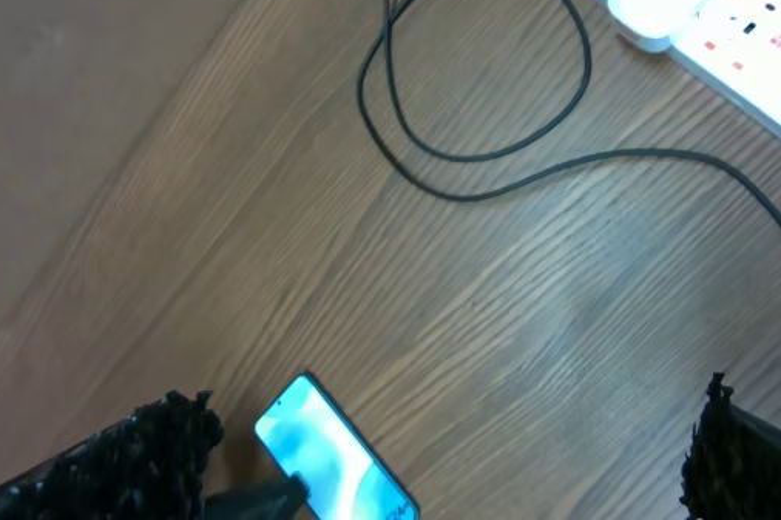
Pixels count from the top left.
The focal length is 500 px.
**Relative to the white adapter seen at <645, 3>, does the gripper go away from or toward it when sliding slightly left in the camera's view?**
away from

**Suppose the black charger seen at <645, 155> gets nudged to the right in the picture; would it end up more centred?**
no

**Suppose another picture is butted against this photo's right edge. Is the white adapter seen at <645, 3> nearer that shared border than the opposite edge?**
yes

